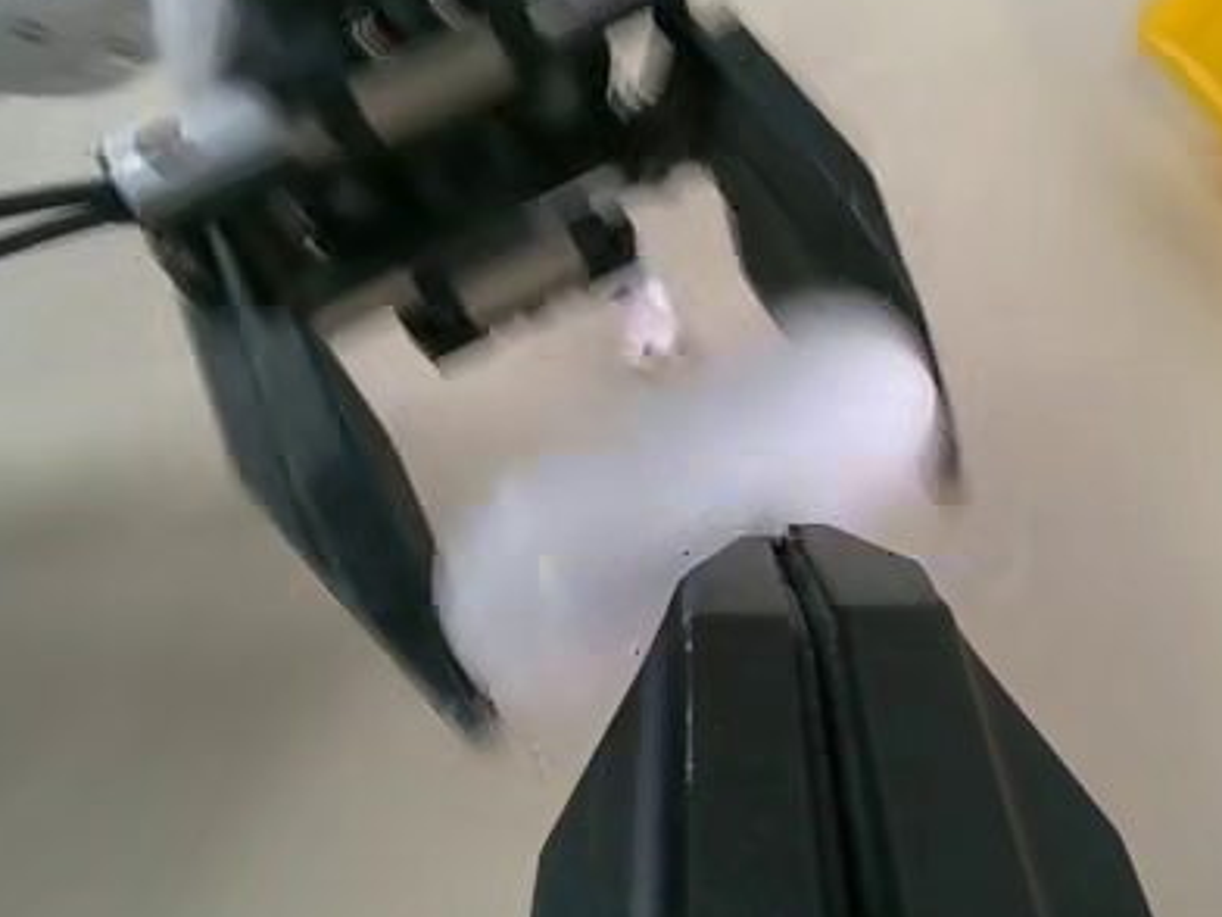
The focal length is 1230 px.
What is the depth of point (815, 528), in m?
0.096
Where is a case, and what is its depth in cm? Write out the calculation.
Position in the image: (678, 491)
Edge pixels: (457, 645), (919, 355)
Size in the image = √((919 − 457)² + (645 − 355)²) = 545 px
Physical size ≈ 5.8 cm
Depth = focal length × physical size ÷ size in the image = 1230 × 5.8 ÷ 545 = 13.1 cm
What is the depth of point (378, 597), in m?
0.129
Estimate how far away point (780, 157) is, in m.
0.154
